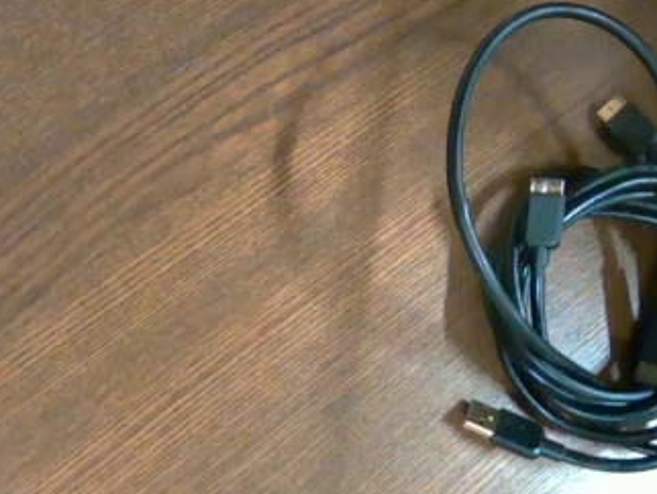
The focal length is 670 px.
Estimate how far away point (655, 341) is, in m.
0.281
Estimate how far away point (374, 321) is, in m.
0.273
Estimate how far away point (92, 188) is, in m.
0.259
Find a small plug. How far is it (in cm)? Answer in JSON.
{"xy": [494, 425], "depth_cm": 26.9}
